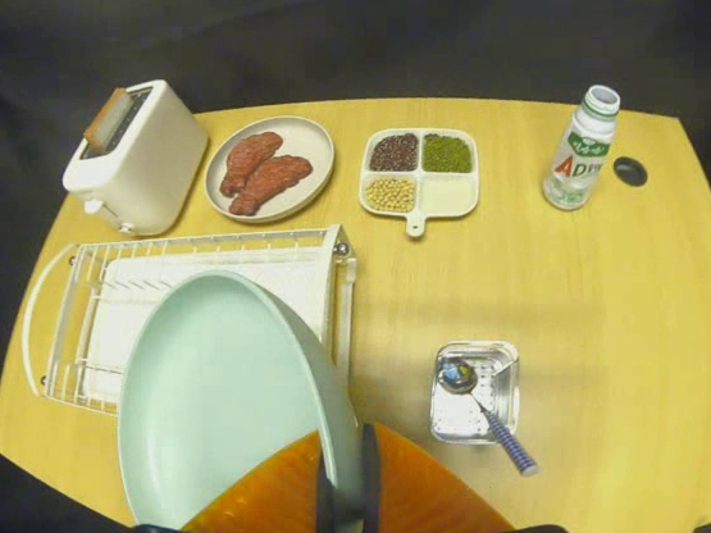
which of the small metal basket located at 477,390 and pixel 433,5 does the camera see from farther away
Pixel 433,5, I'd say.

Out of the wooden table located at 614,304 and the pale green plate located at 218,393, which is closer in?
The pale green plate is nearer the lens.

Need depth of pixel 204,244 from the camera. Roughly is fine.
Close to 565 mm.

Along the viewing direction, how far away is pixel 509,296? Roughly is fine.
Looks like 455 mm.

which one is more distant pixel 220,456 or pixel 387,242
My answer is pixel 387,242.

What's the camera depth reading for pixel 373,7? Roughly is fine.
Approximately 535 mm.

